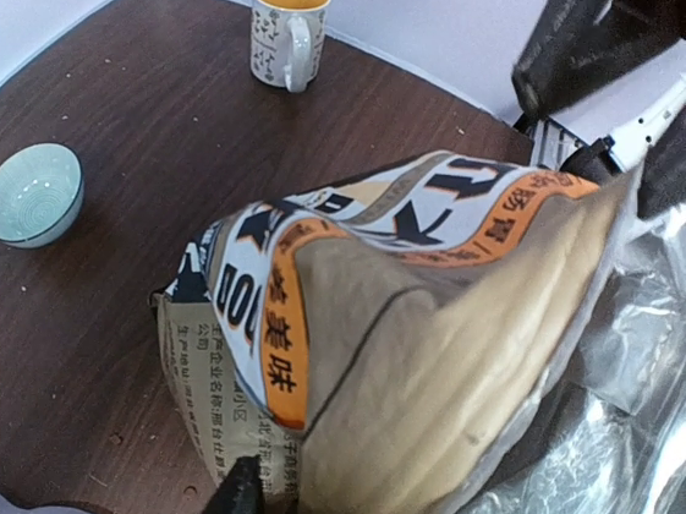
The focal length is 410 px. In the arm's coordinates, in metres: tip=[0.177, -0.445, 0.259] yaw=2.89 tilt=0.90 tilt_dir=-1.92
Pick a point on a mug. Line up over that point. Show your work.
Mug: at (289, 31)
Spot straight below the gripper: (276, 462)
Gap right in the picture ≈ -0.006 m, ignoring height (the point only appears right of the landing spot because of the viewpoint)
Gap up in the picture ≈ 0.401 m
Picture right, in the arm's axes = (cos(yaw), sin(yaw)) = (cos(2.89), sin(2.89)) = (-0.969, 0.249)
Picture up, in the arm's axes = (-sin(yaw), cos(yaw)) = (-0.249, -0.969)
Move = gap right · picture right + gap up · picture up = -0.006 · (-0.969, 0.249) + 0.401 · (-0.249, -0.969) = (-0.094, -0.390) m
Goal = tip + move = (0.177, -0.445) + (-0.094, -0.390) = (0.083, -0.835) m
Distance to move = √((-0.094)² + (-0.390)²) = 0.401 m
Lined up already (within 0.02 m)? 0.401 ≥ 0.02, so no
